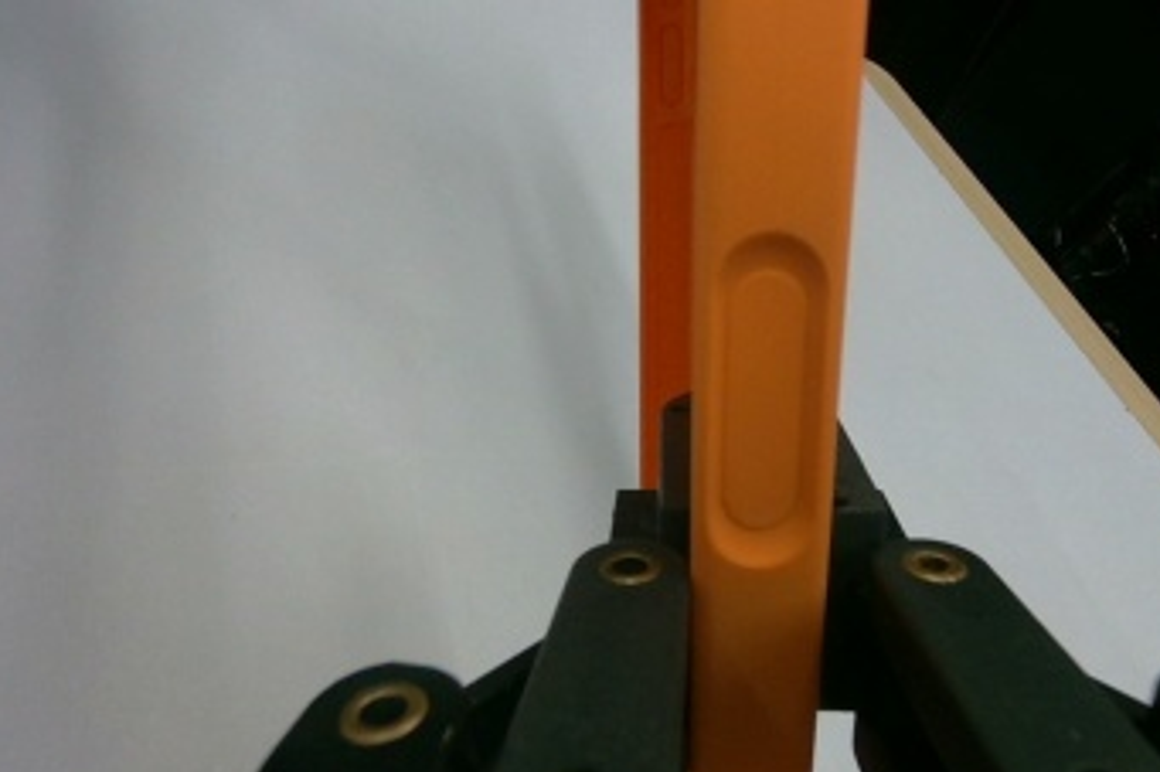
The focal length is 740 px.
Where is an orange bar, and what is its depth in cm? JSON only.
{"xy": [777, 52], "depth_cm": 5.6}
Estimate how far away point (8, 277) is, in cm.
18.0
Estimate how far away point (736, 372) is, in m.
0.064
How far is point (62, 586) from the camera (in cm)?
14.6
